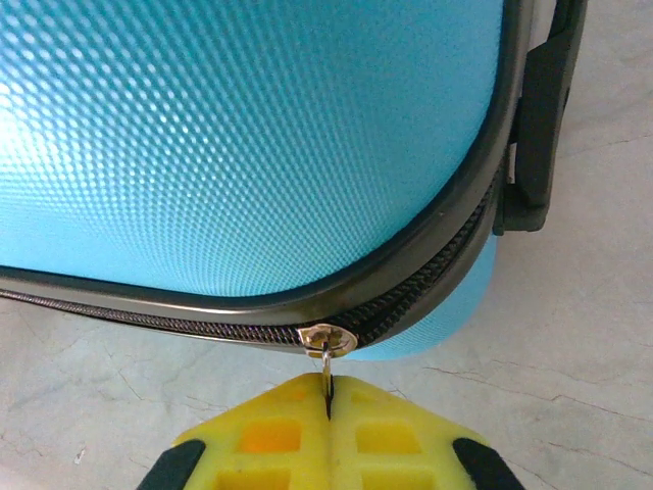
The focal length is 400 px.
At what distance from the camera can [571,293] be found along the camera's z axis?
0.521ft

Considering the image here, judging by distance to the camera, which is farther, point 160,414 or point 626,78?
point 160,414

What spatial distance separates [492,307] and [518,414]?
0.139 feet

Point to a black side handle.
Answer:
(536, 123)

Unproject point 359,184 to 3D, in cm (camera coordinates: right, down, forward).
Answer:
(0.7, -1.2, 7.5)

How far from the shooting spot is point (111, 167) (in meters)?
0.065

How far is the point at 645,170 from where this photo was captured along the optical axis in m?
0.164

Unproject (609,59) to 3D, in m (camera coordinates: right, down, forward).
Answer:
(0.137, -0.089, 0.189)

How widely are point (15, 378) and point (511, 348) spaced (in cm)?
34.5

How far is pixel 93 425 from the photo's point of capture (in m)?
0.248

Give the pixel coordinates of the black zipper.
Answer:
[154, 325]

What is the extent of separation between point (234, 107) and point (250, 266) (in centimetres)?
3.4

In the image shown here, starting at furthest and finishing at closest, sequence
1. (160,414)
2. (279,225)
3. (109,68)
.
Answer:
(160,414), (279,225), (109,68)

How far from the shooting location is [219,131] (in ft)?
0.206

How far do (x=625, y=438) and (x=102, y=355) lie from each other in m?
0.285

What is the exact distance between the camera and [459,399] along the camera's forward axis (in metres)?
0.162

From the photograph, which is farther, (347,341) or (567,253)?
(567,253)

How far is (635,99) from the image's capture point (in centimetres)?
17.7

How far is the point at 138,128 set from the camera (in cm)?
6.1
